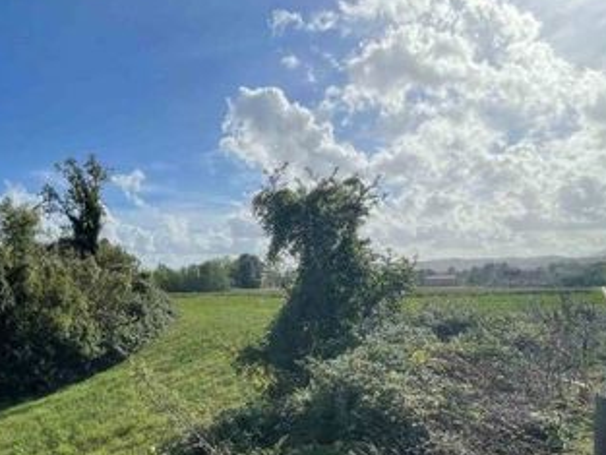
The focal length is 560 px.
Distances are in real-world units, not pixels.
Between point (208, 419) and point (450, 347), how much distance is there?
4687mm

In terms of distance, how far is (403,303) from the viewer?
1489cm

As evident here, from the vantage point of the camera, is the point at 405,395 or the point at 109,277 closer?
the point at 405,395

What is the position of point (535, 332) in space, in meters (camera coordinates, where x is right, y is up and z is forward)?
(4.74, -2.31, 12.55)

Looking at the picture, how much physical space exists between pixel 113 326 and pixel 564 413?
55.4 feet

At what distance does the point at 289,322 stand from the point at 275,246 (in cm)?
164

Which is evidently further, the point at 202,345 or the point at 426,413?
the point at 202,345

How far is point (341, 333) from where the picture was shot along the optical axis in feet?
36.3

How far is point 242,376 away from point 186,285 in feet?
155

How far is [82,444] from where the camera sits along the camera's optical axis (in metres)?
9.62

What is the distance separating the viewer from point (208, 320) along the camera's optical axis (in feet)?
93.4

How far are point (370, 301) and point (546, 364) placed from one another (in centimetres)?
396

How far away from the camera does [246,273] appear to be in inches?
2299

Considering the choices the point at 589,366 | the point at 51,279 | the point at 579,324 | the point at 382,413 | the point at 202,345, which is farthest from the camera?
the point at 202,345

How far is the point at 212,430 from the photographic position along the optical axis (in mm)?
6283

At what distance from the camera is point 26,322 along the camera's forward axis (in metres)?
15.3

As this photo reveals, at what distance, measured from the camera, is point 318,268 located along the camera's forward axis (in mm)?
11535

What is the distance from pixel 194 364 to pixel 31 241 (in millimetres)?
6643

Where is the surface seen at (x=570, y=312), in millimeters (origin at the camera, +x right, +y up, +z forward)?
(6492, -2289, 15181)

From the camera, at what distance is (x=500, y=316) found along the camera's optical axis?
15.3 m

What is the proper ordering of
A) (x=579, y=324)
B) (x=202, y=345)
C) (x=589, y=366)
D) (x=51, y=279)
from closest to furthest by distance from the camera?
(x=589, y=366), (x=579, y=324), (x=51, y=279), (x=202, y=345)

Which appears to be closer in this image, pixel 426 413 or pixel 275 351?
pixel 426 413

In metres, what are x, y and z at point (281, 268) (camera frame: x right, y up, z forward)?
(-0.51, -0.92, 11.91)
